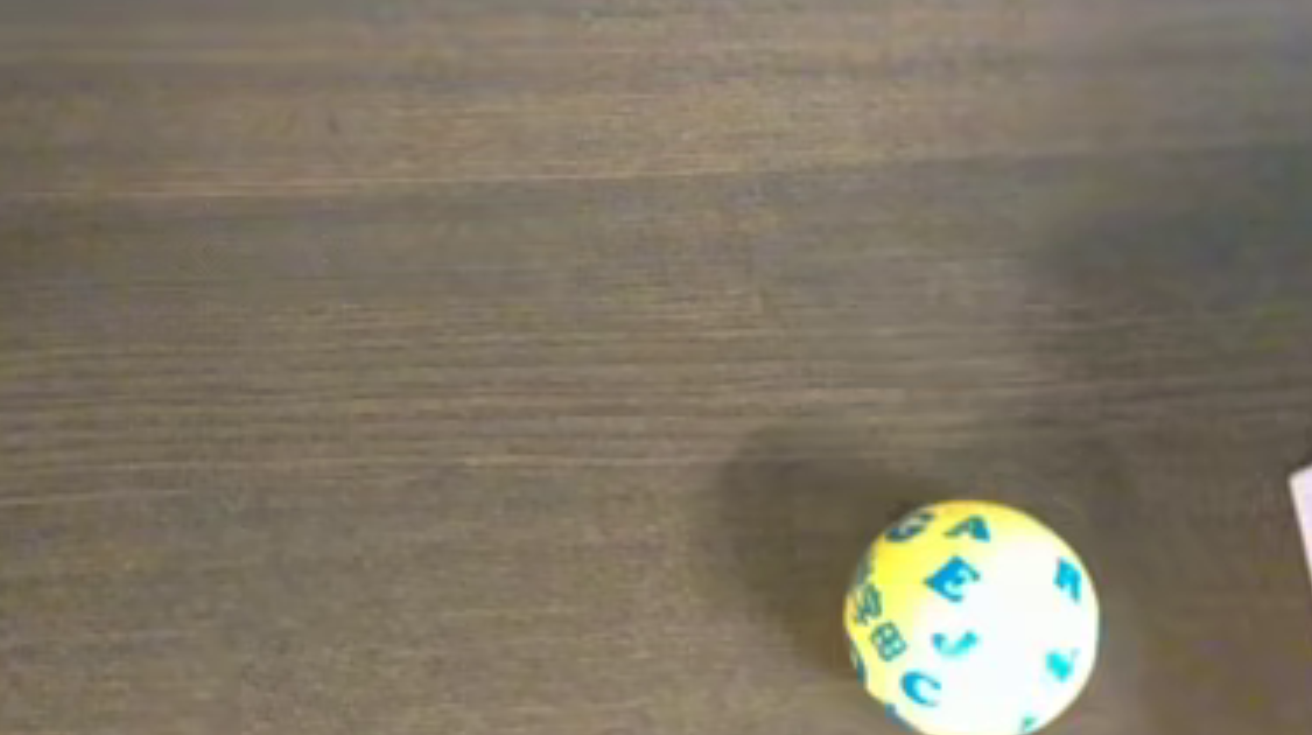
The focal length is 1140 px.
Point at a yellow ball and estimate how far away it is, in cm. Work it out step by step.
Position in the image: (970, 610)
Opposite edges: (844, 623), (1096, 623)
Size in pixels = 1096 - 844 = 252 px
Actual size ≈ 6.4 cm
Distance from the camera = focal length × actual size / size in pixels = 1140 × 6.4 / 252 = 29.0 cm
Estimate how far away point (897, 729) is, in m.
0.34
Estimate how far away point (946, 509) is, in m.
0.31
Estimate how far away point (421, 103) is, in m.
0.40
